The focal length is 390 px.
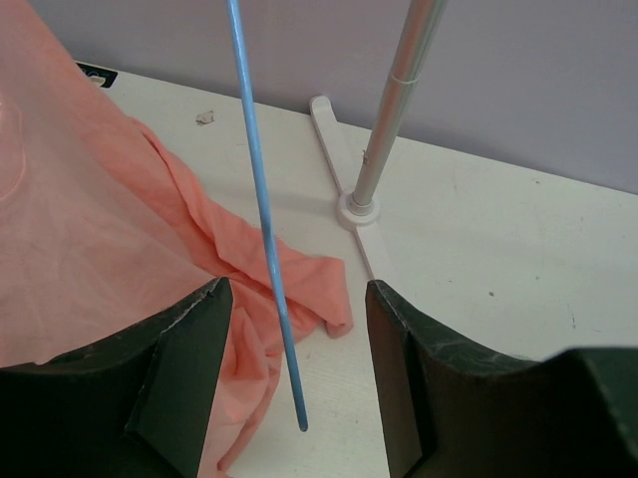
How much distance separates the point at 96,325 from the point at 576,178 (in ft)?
2.23

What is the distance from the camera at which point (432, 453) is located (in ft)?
0.24

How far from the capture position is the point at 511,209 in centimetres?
56.5

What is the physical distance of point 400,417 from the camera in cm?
9.1

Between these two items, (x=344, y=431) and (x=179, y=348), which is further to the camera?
(x=344, y=431)

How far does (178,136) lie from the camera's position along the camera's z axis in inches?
22.16

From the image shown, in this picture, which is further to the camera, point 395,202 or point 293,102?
point 293,102

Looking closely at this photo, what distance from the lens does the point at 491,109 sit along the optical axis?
0.53m

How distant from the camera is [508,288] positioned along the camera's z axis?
20.30 inches

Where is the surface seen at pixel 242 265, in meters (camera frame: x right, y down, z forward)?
(-0.082, 0.027, 0.467)

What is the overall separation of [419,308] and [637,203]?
1.314ft

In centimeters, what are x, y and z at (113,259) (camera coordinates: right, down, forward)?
(-11.1, 0.9, 21.7)

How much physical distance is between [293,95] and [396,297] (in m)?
0.53

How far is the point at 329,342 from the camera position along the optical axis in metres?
0.47

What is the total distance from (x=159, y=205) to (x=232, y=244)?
0.10 m

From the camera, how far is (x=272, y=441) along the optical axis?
1.379ft

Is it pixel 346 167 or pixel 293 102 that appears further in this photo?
pixel 293 102
